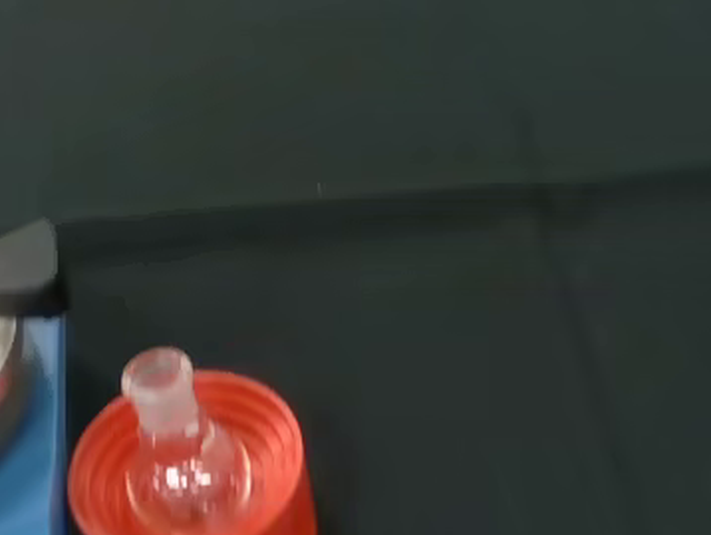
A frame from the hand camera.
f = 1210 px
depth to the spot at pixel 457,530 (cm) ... 51
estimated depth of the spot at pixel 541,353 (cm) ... 58
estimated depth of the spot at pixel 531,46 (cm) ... 77
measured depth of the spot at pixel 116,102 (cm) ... 76
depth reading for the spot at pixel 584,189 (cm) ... 66
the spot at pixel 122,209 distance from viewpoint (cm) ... 68
